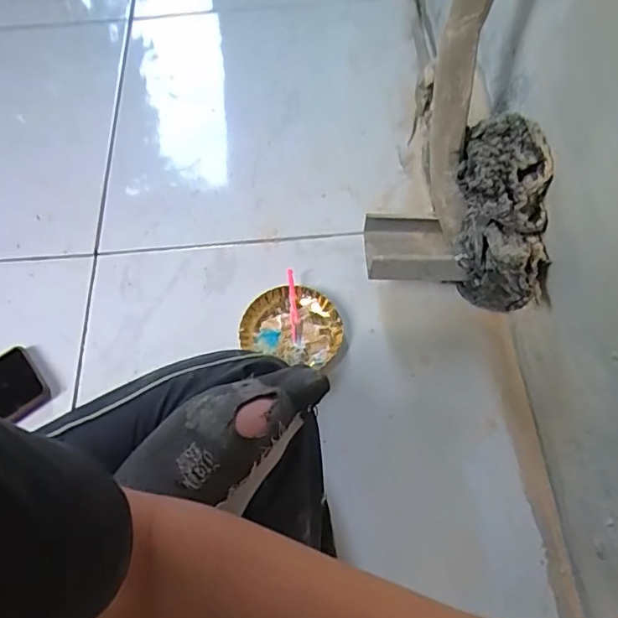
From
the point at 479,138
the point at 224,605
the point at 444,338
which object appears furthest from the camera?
the point at 444,338

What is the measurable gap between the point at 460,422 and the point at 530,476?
0.085 m

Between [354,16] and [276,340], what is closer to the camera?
[276,340]

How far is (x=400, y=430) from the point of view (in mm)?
578

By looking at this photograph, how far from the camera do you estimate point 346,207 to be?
707 millimetres

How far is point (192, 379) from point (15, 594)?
22.4cm

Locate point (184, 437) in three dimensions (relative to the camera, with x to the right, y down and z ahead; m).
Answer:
(-0.092, 0.095, 0.393)

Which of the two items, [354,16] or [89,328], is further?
[354,16]

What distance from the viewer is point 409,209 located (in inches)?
27.28

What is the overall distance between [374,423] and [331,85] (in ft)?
1.658

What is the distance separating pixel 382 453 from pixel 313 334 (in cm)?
15.5

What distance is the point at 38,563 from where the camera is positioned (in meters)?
0.249

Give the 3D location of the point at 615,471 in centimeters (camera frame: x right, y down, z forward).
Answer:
(24.3, 12.9, 43.1)

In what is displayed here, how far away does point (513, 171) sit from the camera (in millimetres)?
509

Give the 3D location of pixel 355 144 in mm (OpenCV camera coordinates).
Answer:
(63, -226, 735)

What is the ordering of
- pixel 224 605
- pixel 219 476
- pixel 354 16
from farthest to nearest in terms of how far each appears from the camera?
pixel 354 16 > pixel 219 476 > pixel 224 605

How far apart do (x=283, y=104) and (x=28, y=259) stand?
424mm

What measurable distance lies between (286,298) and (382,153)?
0.253m

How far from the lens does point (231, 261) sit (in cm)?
68.2

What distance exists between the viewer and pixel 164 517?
1.002 ft

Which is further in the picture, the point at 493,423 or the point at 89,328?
the point at 89,328

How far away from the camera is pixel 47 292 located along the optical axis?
68.4cm

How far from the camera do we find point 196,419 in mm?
399
